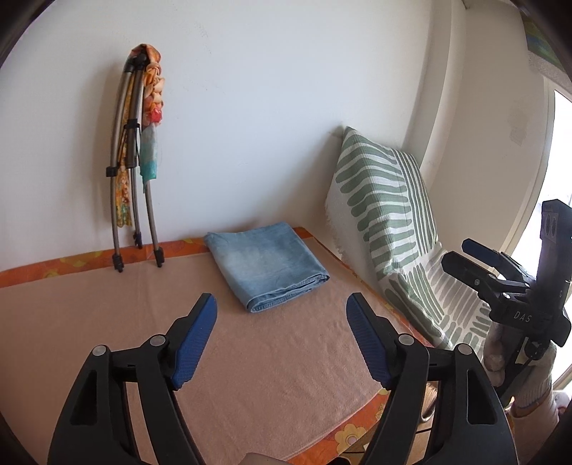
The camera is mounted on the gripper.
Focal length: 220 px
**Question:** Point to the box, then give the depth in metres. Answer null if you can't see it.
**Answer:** null

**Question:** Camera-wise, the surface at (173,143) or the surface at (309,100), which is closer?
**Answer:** the surface at (173,143)

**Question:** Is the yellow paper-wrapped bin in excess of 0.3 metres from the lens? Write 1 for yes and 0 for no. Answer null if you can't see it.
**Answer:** null

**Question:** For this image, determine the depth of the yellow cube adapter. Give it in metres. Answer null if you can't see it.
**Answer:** null

